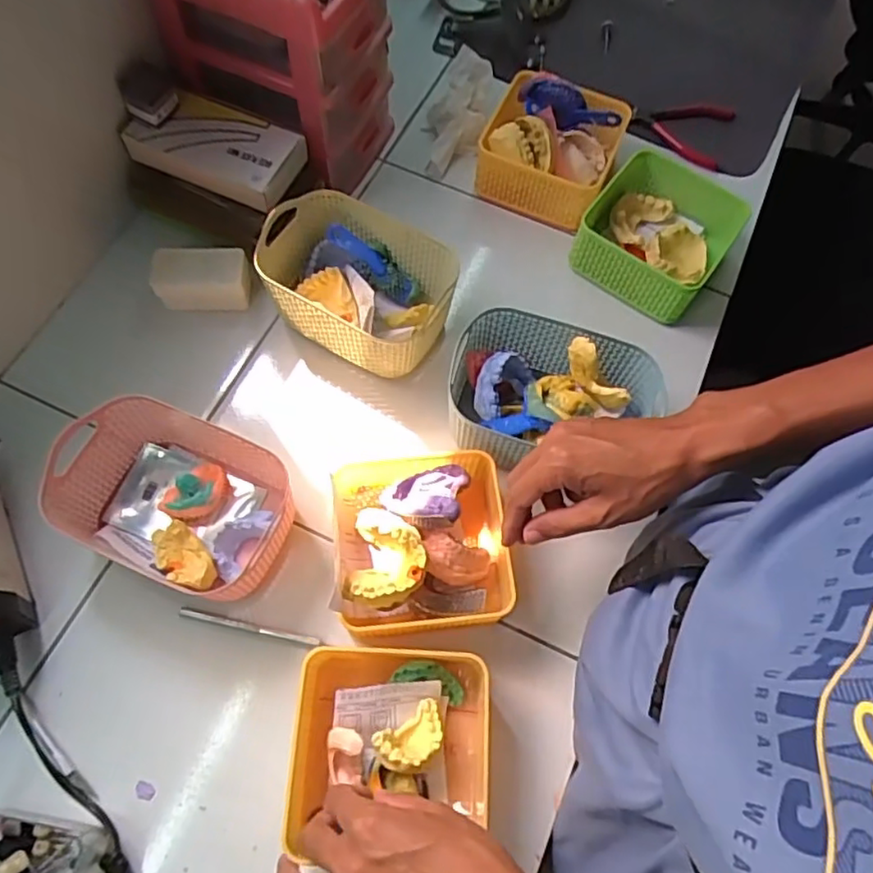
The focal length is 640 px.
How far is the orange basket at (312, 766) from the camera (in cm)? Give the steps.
Edge pixels: (303, 665), (302, 862)
Physical span ≈ 14.0 cm
Apparent span = sqrt((303 - 302)^2 + (862 - 665)^2) = 197 px
Depth = focal length * physical span / apparent span = 640 * 14.0 / 197 = 45.5 cm
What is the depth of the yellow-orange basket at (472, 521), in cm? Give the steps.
Edge pixels: (426, 455), (426, 631)
Physical span ≈ 13.9 cm
Apparent span = 631 - 455 = 176 px
Depth = focal length * physical span / apparent span = 640 * 13.9 / 176 = 50.5 cm
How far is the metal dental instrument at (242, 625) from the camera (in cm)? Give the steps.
Edge pixels: (179, 611), (321, 644)
Physical span ≈ 11.5 cm
Apparent span = sqrt((321 - 179)^2 + (644 - 611)^2) = 146 px
Depth = focal length * physical span / apparent span = 640 * 11.5 / 146 = 50.4 cm
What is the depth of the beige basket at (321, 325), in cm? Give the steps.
Edge pixels: (259, 234), (444, 327)
Physical span ≈ 19.2 cm
Apparent span = sqrt((444 - 259)^2 + (327 - 234)^2) = 207 px
Depth = focal length * physical span / apparent span = 640 * 19.2 / 207 = 59.4 cm
